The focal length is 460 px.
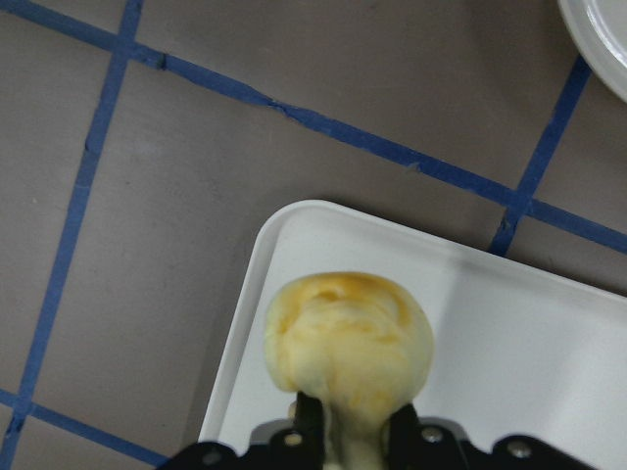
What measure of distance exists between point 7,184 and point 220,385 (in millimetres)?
178

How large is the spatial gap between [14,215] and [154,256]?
0.297 ft

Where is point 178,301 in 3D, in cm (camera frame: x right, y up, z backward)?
(-8.4, -4.1, -27.9)

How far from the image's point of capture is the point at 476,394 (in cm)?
26.9

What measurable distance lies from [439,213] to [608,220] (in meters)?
0.092

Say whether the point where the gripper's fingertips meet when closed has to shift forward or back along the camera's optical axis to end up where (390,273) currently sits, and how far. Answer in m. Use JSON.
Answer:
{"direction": "forward", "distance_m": 0.104}

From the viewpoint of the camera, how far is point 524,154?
0.249m

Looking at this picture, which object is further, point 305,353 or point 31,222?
point 31,222

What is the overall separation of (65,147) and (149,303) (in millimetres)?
105

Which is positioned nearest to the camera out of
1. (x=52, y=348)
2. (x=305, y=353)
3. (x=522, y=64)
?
(x=305, y=353)

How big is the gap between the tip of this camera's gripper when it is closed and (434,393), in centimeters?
13.1

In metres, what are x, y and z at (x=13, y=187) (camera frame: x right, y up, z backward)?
(-0.183, 0.029, -0.275)

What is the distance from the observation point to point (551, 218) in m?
0.253

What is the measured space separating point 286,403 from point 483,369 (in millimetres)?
120

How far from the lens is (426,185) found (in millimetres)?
256

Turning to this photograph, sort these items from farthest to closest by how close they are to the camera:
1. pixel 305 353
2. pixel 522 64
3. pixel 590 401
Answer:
pixel 590 401 > pixel 522 64 > pixel 305 353

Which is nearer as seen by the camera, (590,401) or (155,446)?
(590,401)

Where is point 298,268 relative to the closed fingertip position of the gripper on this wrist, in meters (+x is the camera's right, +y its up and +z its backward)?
(-0.022, 0.038, -0.108)

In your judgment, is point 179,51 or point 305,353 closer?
point 305,353

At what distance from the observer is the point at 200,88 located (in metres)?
0.257

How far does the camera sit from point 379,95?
0.250m

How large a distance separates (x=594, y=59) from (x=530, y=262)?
0.357 feet

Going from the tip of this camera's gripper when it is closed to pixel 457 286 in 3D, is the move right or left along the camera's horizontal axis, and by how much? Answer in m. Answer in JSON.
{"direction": "right", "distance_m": 0.069}

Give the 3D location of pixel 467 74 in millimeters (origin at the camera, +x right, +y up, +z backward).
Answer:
(82, 86, -245)

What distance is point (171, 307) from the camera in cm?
28.0

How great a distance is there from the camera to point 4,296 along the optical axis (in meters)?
0.288

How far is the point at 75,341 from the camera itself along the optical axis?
0.949 feet
